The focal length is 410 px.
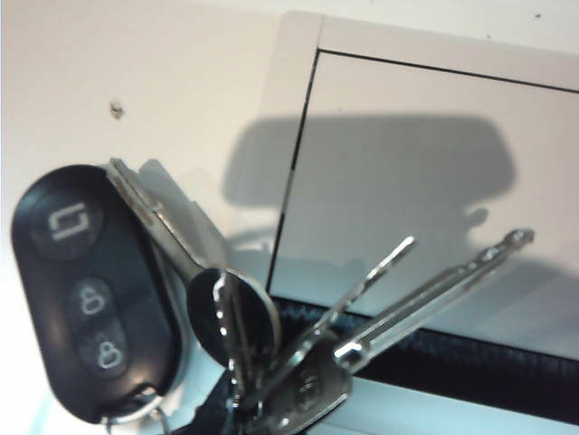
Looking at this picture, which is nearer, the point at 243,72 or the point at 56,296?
the point at 56,296

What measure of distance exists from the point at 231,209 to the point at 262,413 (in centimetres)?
6.2

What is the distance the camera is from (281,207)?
0.13 meters

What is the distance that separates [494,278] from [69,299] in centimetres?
11.9

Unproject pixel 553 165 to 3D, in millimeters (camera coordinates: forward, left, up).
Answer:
(127, -80, 16)

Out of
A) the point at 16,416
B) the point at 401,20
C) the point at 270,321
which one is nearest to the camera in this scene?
the point at 270,321

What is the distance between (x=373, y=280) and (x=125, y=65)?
0.11 meters

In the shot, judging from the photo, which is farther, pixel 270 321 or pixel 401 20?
pixel 401 20

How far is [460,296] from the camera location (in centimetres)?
11.9

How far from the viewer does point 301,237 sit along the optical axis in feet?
0.41

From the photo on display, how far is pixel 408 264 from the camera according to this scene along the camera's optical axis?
0.12 m

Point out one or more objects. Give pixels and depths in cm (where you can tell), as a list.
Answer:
- key heads (303,394)
- black oval fob (86,290): 11.1 cm

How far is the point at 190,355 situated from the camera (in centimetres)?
11.8

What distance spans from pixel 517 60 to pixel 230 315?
12.2 cm

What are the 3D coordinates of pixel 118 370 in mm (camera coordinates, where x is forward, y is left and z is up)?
(107, 46, -40)

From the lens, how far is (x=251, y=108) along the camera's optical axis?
0.442 ft

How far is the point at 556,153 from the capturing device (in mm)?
128

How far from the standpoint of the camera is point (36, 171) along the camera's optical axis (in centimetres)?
13.2
